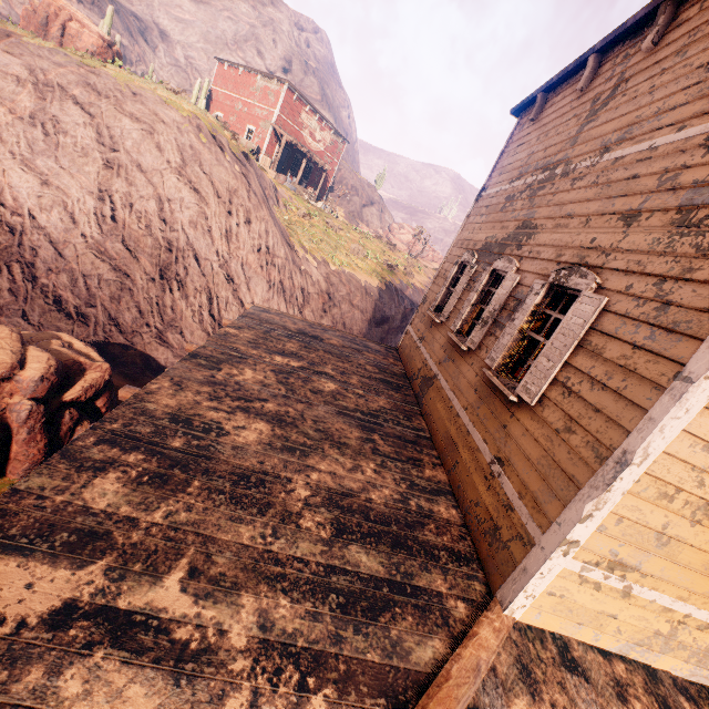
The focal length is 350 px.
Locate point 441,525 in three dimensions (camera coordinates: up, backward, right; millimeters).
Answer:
(-2001, -4145, 1017)

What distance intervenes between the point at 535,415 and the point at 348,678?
302cm

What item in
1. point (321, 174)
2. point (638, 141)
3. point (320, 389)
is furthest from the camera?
point (321, 174)

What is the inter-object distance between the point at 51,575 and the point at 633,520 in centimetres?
444

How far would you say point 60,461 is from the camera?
10.8 feet

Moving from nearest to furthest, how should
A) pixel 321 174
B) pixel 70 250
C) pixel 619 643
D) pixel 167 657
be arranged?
pixel 167 657 → pixel 619 643 → pixel 70 250 → pixel 321 174

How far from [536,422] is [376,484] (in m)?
2.03

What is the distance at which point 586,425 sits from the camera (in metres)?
3.29

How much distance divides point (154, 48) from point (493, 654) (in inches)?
2713

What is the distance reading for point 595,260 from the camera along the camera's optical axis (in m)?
4.11

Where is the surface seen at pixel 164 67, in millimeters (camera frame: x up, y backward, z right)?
(39052, -48156, -25809)

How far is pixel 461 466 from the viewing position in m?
4.95

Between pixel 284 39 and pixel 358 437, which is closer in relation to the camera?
pixel 358 437

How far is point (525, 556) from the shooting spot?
333 cm

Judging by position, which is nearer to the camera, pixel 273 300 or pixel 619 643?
pixel 619 643

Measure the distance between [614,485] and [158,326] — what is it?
44.2ft

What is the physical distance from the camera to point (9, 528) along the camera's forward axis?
262cm

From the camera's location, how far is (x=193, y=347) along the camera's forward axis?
6.56 meters

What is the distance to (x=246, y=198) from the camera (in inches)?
606

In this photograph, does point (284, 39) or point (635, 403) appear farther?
point (284, 39)

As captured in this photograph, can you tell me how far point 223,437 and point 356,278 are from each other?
58.0 feet

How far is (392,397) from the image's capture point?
286 inches

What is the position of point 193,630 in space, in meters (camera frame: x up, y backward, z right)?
(-1.87, -2.40, -1.09)
